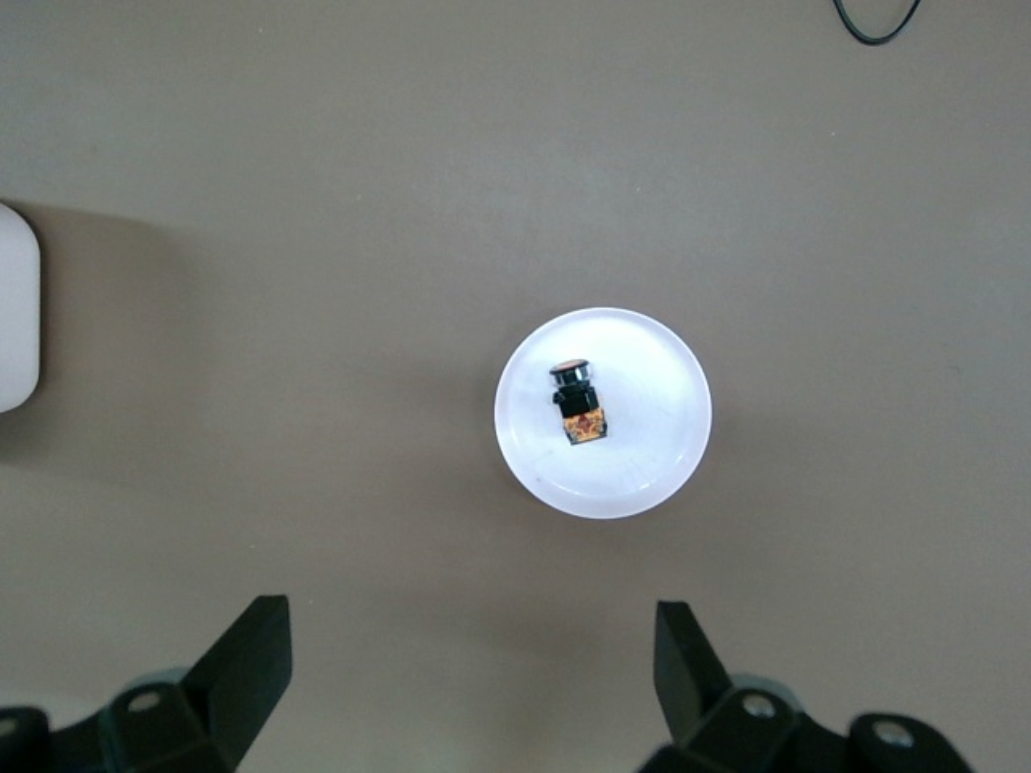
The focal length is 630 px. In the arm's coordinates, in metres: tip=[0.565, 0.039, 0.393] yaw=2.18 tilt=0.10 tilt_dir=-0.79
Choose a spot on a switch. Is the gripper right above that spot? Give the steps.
Switch: at (577, 400)
Spot straight below the gripper: (548, 397)
Gap right in the image: about 0.025 m
Gap up in the image: about 0.001 m
Image right, in the arm's axes = (cos(yaw), sin(yaw)) = (cos(2.18), sin(2.18)) = (-0.572, 0.820)
Image up, in the arm's axes = (-sin(yaw), cos(yaw)) = (-0.820, -0.572)
Move = gap right * image right + gap up * image up = 0.025 * (-0.572, 0.820) + 0.001 * (-0.820, -0.572) = (-0.015, 0.020) m
New position = tip + move = (0.565, 0.039) + (-0.015, 0.020) = (0.550, 0.059) m
Distance to move = sqrt((-0.015)^2 + 0.020^2) = 0.025 m
Lined up (within 0.02 m)? 0.025 >= 0.02, so no
